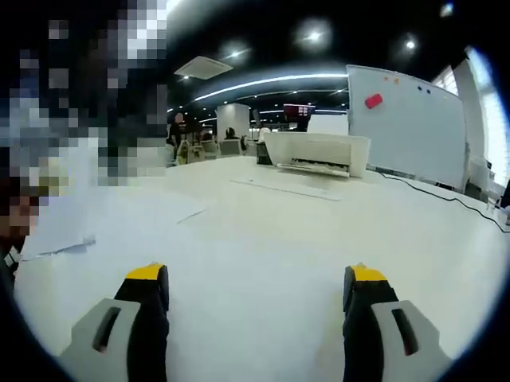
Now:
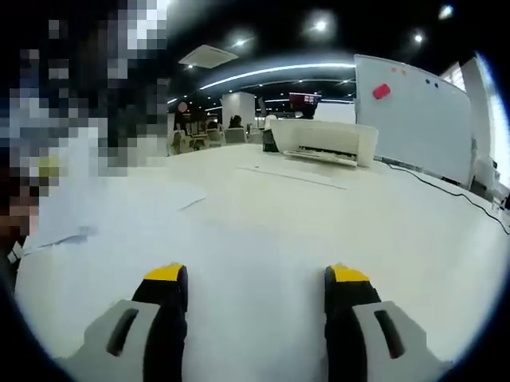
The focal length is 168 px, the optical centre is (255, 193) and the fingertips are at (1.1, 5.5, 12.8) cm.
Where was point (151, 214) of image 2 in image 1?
[151, 225]
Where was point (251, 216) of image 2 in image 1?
[247, 228]
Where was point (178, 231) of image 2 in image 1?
[177, 242]
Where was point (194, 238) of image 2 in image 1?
[193, 249]
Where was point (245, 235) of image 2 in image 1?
[242, 246]
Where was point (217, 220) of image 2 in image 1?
[215, 232]
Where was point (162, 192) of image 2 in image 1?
[161, 204]
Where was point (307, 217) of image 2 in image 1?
[301, 229]
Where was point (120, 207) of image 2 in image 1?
[121, 218]
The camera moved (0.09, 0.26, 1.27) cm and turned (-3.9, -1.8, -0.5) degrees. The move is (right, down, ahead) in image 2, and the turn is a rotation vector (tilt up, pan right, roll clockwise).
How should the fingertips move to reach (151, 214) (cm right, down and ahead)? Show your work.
In image 1: (151, 225)
Lens distortion: too large to triangulate
Estimated depth ≈ 20.0 cm
Right of the camera ≈ -14.5 cm
Down from the camera ≈ 3.0 cm
From the fingertips = (right, down, depth) - fingertips = (-14.5, 3.0, 20.0) - (1.1, 5.5, 12.8) = (-15.6, -2.5, 7.2) cm
Between the fingers? no
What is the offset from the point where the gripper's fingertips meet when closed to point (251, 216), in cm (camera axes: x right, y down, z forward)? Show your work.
In image 1: (247, 228)
Lens distortion: small
Without the rotation = (247, 228) rotated by (3.9, 1.8, 0.5) degrees = (252, 216)
Parallax in x = 252 - 251 = 1 px, too small to triangulate
Estimated depth ≈ 20.5 cm
Right of the camera = (x - centre x) × depth / focal length = (251 - 255) × 20.5 / 168 = -0.5 cm
Down from the camera = (y - centre y) × depth / focal length = (216 - 193) × 20.5 / 168 = 2.8 cm
From the fingertips = (right, down, depth) - fingertips = (-0.5, 2.8, 20.5) - (1.1, 5.5, 12.8) = (-1.6, -2.7, 7.7) cm
Between the fingers? no
